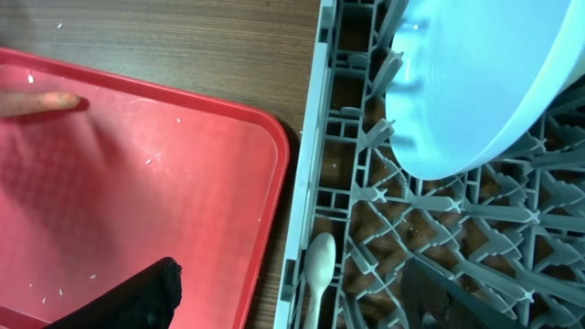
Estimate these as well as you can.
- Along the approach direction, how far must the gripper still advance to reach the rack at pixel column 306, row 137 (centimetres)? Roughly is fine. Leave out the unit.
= 13
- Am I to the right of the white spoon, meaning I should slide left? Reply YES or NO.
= NO
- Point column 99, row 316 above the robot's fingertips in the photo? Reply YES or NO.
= NO
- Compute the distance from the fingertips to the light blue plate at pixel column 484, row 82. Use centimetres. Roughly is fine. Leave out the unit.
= 16
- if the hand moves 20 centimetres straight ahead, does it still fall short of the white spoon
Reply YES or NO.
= NO
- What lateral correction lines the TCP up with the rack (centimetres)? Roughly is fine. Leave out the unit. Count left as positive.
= -1
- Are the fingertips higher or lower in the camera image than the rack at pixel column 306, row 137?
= lower
